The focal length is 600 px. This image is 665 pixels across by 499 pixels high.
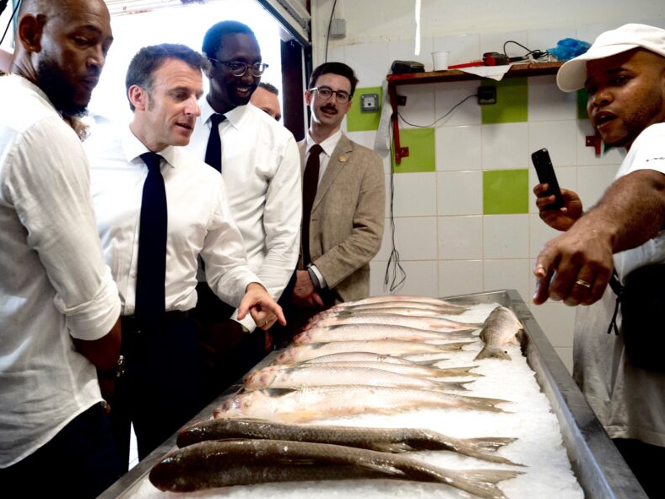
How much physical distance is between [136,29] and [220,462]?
4.45 meters

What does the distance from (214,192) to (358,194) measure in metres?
1.29

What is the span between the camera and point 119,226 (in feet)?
6.76

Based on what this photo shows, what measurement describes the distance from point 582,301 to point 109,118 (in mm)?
2053

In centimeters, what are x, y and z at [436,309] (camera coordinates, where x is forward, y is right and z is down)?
(264, 45, 26)

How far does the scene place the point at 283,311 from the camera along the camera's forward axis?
9.98 ft

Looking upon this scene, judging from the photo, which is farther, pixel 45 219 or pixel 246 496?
pixel 45 219

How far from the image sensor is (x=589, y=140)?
4.39 meters

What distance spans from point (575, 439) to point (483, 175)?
3597 mm

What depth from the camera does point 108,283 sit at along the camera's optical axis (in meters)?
1.62

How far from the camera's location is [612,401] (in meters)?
1.85

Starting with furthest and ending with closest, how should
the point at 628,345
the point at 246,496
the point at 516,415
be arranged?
the point at 628,345
the point at 516,415
the point at 246,496

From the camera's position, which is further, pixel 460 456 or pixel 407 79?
pixel 407 79

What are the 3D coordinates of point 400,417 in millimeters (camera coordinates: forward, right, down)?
(1410, 159, 393)

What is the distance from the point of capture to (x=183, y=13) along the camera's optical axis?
4.63 meters

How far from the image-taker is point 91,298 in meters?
1.54

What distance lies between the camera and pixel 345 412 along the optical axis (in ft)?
4.70

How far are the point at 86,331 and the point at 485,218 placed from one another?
3.53m

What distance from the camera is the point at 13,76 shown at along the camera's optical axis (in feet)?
5.23

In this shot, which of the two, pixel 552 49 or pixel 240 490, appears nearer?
pixel 240 490

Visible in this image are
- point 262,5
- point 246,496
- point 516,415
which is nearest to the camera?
point 246,496

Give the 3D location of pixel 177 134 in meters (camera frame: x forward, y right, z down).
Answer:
(2.20, -0.57, -0.42)

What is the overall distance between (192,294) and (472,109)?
3.04 m
